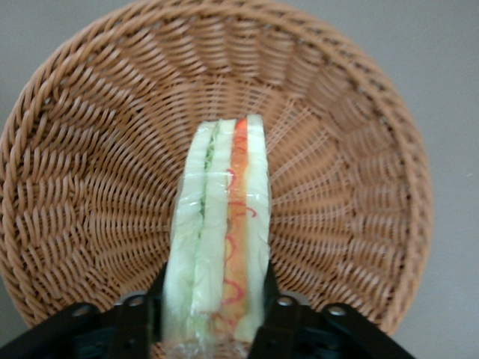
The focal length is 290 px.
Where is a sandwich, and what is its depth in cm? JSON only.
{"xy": [221, 239], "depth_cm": 14.1}
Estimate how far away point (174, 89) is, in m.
0.222
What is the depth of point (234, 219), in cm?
14.7
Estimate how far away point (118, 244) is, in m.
0.238
